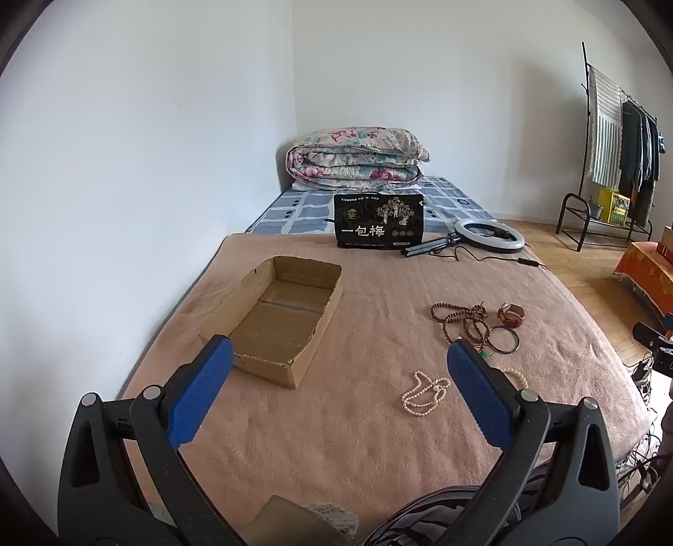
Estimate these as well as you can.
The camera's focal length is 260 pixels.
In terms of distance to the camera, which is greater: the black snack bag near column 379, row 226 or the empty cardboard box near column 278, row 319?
Probably the black snack bag.
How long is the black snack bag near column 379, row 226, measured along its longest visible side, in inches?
9.5 in.
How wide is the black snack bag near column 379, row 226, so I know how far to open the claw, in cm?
Roughly 15.2 cm.
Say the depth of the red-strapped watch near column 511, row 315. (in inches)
I'd estimate 16.6 in.
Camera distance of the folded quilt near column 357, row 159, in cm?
Looks like 126.2 cm.
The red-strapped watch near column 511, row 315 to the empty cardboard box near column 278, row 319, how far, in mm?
Close to 456 mm.
